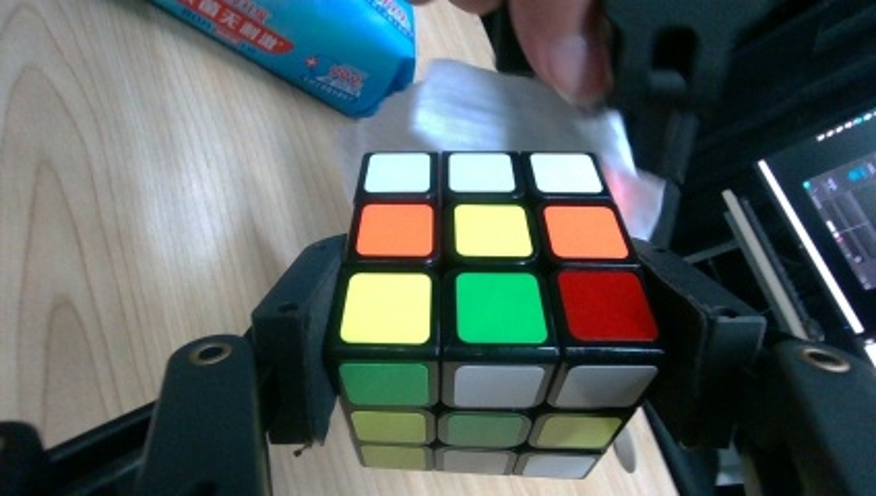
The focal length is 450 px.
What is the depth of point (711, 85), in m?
0.09
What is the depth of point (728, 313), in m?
0.07
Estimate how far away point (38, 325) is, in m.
0.13
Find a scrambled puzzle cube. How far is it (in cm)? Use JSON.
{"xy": [494, 354], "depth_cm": 7.5}
